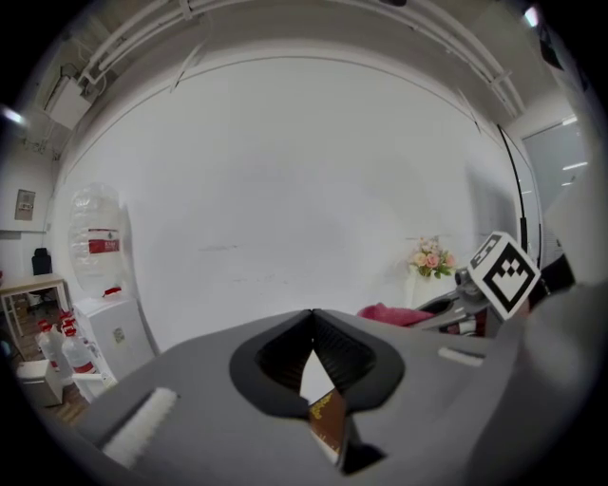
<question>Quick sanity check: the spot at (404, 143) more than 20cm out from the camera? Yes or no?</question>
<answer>yes</answer>
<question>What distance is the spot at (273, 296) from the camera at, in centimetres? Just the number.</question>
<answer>46.4</answer>
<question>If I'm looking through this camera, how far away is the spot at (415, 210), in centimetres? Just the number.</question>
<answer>49.6</answer>
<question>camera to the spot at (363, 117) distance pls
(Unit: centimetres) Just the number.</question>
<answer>47.7</answer>
